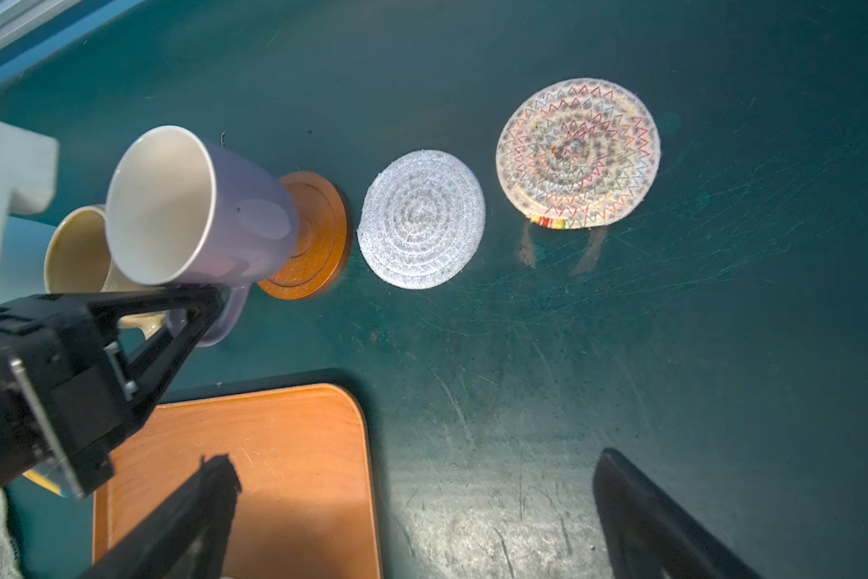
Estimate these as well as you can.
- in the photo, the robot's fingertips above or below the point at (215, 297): below
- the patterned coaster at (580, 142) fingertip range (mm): 252
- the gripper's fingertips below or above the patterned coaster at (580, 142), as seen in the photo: below
